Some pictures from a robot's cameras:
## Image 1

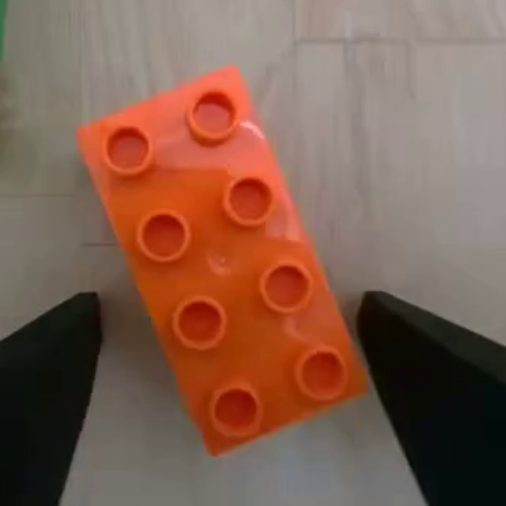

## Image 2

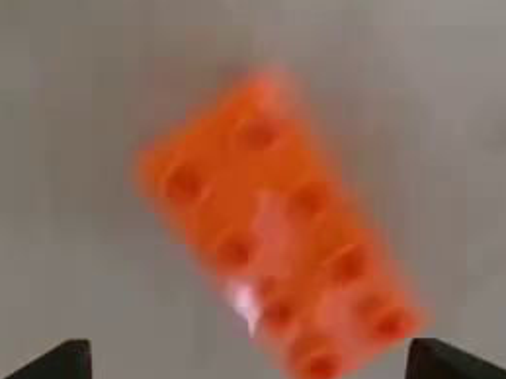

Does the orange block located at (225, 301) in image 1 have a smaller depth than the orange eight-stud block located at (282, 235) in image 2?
Yes.
